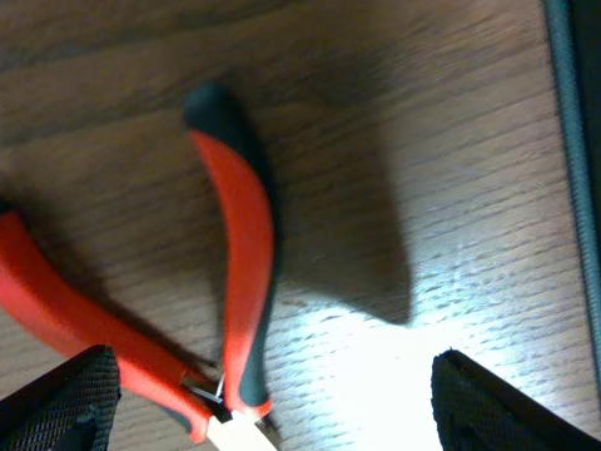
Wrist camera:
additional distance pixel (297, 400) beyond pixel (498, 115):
0.022 m
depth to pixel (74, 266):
0.101 m
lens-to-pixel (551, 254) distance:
0.107 m
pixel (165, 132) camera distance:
0.093 m
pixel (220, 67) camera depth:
0.089 m
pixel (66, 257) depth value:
0.101 m
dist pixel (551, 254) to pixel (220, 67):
0.094 m
